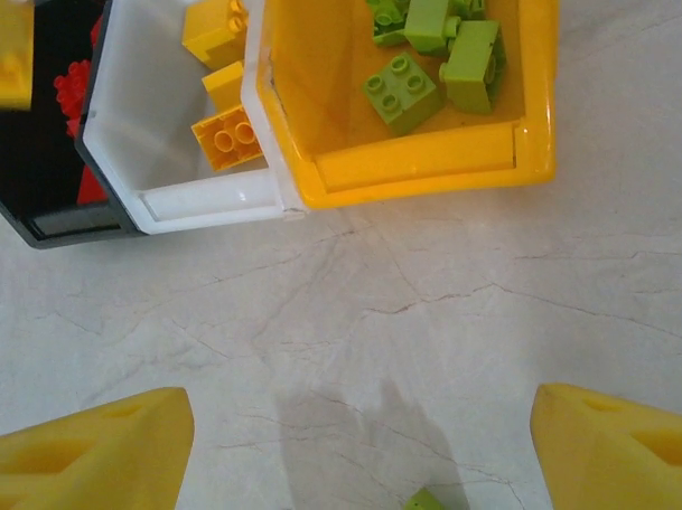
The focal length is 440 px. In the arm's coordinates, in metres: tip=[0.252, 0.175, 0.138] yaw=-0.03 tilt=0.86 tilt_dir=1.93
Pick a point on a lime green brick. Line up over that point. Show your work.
Lime green brick: pixel (444, 0)
Going straight down, the gripper lands at: (472, 397)
Offset right in the image ≈ 0.013 m (measured parallel to the ground, though from here the point appears left of the landing spot)
Offset up in the image ≈ 0.178 m
Image right, in the arm's axes = (cos(yaw), sin(yaw)) = (cos(-0.03), sin(-0.03)) = (1.000, -0.030)
Image up, in the arm's axes = (-sin(yaw), cos(yaw)) = (0.030, 1.000)
Move = offset right · image right + offset up · image up = 0.013 · (1.000, -0.030) + 0.178 · (0.030, 1.000) = (0.018, 0.178) m
Target = tip + move = (0.252, 0.175) + (0.018, 0.178) = (0.270, 0.353) m
Distance to move = √(0.018² + 0.178²) = 0.179 m
Lined up to begin with (within 0.02 m)? 0.179 ≥ 0.02, so no
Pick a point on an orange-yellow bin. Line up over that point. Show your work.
Orange-yellow bin: pixel (344, 158)
Going straight down, the gripper lands at: (472, 397)
Offset right in the image ≈ -0.040 m
Offset up in the image ≈ 0.108 m
Image right, in the arm's axes = (cos(yaw), sin(yaw)) = (cos(-0.03), sin(-0.03)) = (1.000, -0.030)
Image up, in the arm's axes = (-sin(yaw), cos(yaw)) = (0.030, 1.000)
Move = offset right · image right + offset up · image up = -0.040 · (1.000, -0.030) + 0.108 · (0.030, 1.000) = (-0.037, 0.109) m
Target = tip + move = (0.252, 0.175) + (-0.037, 0.109) = (0.215, 0.284) m
Distance to move = √((-0.037)² + 0.109²) = 0.115 m
Lined up to begin with (within 0.02 m)? 0.115 ≥ 0.02, so no
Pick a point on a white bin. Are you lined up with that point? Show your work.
White bin: pixel (150, 96)
Going straight down, the gripper lands at: (472, 397)
Offset right in the image ≈ -0.177 m
Offset up in the image ≈ 0.184 m
Image right, in the arm's axes = (cos(yaw), sin(yaw)) = (cos(-0.03), sin(-0.03)) = (1.000, -0.030)
Image up, in the arm's axes = (-sin(yaw), cos(yaw)) = (0.030, 1.000)
Move = offset right · image right + offset up · image up = -0.177 · (1.000, -0.030) + 0.184 · (0.030, 1.000) = (-0.171, 0.189) m
Target = tip + move = (0.252, 0.175) + (-0.171, 0.189) = (0.081, 0.364) m
Distance to move = √((-0.171)² + 0.189²) = 0.255 m
Lined up (within 0.02 m)? 0.255 ≥ 0.02, so no
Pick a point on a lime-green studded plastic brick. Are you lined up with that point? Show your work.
Lime-green studded plastic brick: pixel (401, 93)
Going straight down, the gripper lands at: (472, 397)
Offset right in the image ≈ -0.018 m
Offset up in the image ≈ 0.153 m
Image right, in the arm's axes = (cos(yaw), sin(yaw)) = (cos(-0.03), sin(-0.03)) = (1.000, -0.030)
Image up, in the arm's axes = (-sin(yaw), cos(yaw)) = (0.030, 1.000)
Move = offset right · image right + offset up · image up = -0.018 · (1.000, -0.030) + 0.153 · (0.030, 1.000) = (-0.013, 0.154) m
Target = tip + move = (0.252, 0.175) + (-0.013, 0.154) = (0.239, 0.329) m
Distance to move = √((-0.013)² + 0.154²) = 0.155 m
Lined up (within 0.02 m)? 0.155 ≥ 0.02, so no
